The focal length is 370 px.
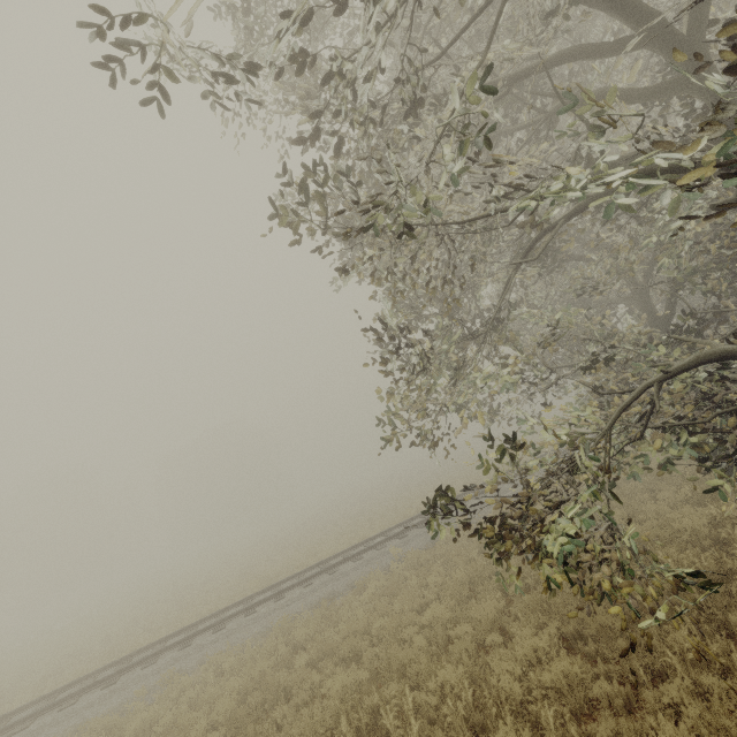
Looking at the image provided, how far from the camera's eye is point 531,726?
16.8ft

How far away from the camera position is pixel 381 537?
1741 centimetres

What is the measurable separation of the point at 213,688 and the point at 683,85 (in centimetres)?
1512

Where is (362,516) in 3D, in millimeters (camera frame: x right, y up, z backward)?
(-486, -11357, -28281)

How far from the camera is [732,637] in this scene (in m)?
5.46

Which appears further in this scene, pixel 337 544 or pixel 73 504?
pixel 73 504

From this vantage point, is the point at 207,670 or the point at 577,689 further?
the point at 207,670

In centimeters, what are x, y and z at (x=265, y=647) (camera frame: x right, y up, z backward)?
(-288, -780, -1029)

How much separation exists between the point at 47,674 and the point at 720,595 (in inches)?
960

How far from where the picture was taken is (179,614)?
19250mm

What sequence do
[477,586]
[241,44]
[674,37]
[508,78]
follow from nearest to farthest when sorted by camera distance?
[674,37] → [508,78] → [241,44] → [477,586]

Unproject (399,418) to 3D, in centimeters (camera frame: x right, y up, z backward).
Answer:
(63, -104, -766)

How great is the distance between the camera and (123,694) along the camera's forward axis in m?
10.7

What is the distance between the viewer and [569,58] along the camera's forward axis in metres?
5.78

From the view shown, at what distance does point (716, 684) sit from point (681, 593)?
2.16 meters

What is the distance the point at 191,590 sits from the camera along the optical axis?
24688mm

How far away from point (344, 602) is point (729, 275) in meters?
13.0

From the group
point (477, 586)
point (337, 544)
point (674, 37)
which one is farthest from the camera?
point (337, 544)

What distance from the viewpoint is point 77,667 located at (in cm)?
1542

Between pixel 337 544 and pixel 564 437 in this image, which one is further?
pixel 337 544
